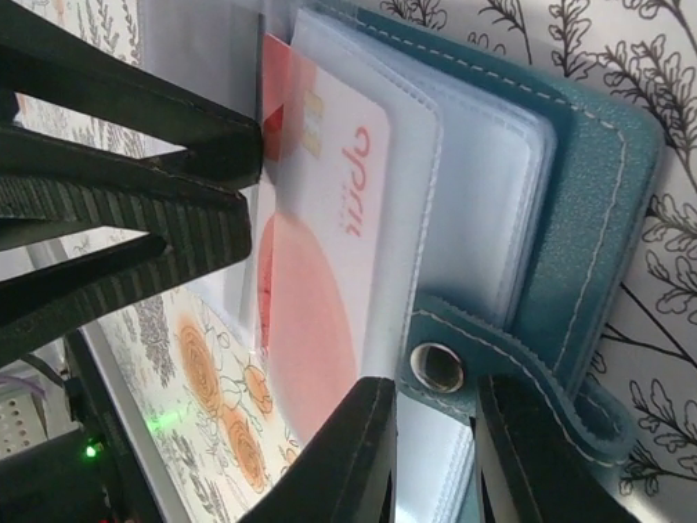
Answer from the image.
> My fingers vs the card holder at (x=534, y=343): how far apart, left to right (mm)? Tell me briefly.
Close to 13 millimetres to the right.
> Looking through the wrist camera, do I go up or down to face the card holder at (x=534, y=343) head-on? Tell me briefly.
Up from the camera's view.
